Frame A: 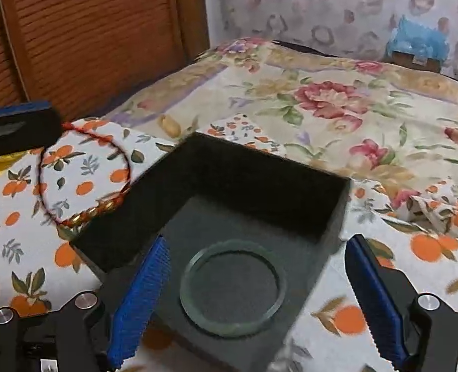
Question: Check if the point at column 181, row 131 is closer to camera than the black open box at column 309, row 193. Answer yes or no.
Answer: No.

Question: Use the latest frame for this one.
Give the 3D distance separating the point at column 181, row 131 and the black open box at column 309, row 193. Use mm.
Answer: Around 693 millimeters.

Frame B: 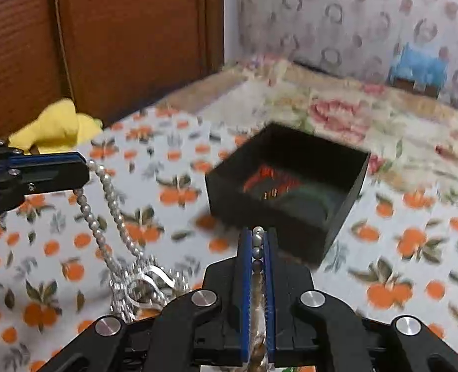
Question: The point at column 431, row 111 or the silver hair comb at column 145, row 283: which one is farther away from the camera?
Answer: The point at column 431, row 111.

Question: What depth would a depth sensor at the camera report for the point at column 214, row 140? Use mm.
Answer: Around 440 millimeters.

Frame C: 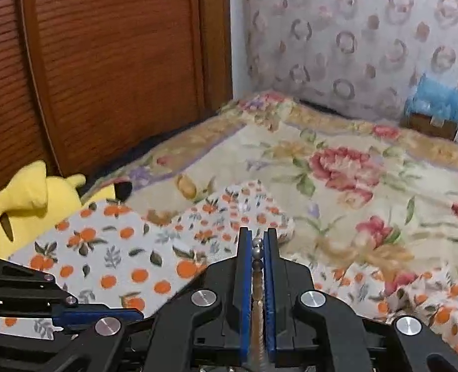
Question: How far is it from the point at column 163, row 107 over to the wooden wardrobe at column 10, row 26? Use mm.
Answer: Around 695 millimeters.

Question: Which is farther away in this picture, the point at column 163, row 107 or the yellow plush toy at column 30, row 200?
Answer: The point at column 163, row 107.

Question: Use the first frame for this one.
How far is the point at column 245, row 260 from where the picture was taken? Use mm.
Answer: Around 212 millimeters.

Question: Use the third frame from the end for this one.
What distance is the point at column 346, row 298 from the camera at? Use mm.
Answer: Around 179 millimeters.

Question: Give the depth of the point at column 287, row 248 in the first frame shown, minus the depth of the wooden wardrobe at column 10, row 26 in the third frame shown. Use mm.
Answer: -402 millimeters.

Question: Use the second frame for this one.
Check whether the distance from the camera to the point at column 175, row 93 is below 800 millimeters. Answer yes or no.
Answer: No.

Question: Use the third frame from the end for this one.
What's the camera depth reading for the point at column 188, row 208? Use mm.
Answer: Around 252 millimeters.

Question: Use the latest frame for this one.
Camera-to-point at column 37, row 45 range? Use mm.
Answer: Around 682 millimeters.

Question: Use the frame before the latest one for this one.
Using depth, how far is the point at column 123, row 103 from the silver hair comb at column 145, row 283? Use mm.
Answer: Around 993 millimeters.

